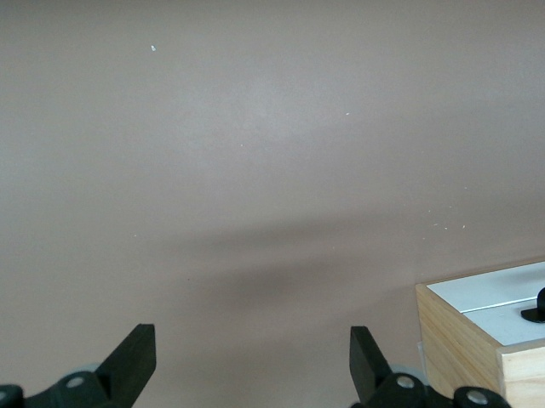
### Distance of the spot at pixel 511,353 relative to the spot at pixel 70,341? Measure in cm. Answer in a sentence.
The distance separating the spot at pixel 70,341 and the spot at pixel 511,353 is roughly 63.1 cm.

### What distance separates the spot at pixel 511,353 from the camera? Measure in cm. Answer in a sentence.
The spot at pixel 511,353 is at a depth of 34.7 cm.

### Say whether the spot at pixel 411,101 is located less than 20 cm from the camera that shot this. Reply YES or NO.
NO

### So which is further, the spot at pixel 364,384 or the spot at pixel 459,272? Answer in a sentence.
Checking the spot at pixel 364,384 against the spot at pixel 459,272, the farther from the camera turns out to be the spot at pixel 459,272.

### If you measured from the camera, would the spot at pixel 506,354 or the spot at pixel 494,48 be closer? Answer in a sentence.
Looking at the spot at pixel 506,354 and the spot at pixel 494,48, what sits nearer the lens is the spot at pixel 506,354.

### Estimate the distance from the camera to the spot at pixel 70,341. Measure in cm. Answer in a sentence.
From the lens, the spot at pixel 70,341 is about 54.8 cm away.

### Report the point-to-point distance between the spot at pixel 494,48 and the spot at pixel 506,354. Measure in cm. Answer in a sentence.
From the spot at pixel 494,48 to the spot at pixel 506,354 it is 44.0 cm.

